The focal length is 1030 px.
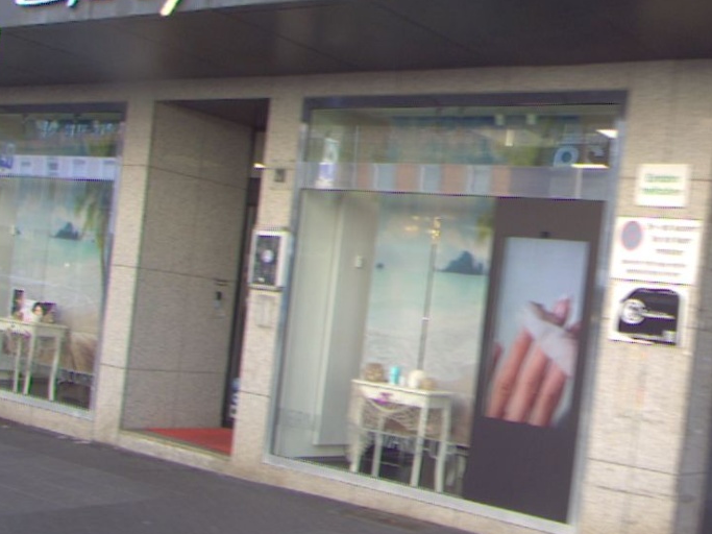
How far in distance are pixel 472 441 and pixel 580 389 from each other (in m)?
0.89

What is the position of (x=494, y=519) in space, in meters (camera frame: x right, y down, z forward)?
(0.91, 1.63, 6.77)

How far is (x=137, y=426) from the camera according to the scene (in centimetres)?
979

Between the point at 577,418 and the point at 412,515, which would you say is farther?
the point at 412,515

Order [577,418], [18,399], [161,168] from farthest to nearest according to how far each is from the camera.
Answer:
[18,399] → [161,168] → [577,418]

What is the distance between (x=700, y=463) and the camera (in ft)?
19.9

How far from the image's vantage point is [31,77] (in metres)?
10.6

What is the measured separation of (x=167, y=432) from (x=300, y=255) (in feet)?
7.87

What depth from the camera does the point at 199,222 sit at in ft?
33.4

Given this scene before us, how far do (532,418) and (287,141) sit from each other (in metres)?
3.11

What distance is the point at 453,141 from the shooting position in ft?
26.6

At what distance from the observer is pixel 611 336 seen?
633cm

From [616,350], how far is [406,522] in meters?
1.97

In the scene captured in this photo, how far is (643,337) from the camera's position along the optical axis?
20.3ft

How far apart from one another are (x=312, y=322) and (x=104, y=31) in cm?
253

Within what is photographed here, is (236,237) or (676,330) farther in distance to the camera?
(236,237)

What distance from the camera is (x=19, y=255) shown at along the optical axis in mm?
11963

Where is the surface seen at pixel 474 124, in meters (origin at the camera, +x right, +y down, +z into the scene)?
(0.93, -1.06, 8.06)

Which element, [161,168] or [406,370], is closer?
[406,370]

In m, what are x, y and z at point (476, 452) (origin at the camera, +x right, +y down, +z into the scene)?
(0.81, 1.21, 6.93)

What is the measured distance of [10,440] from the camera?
32.0 ft

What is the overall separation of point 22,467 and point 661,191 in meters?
5.35

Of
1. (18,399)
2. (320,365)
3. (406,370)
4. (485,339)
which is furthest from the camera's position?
(18,399)
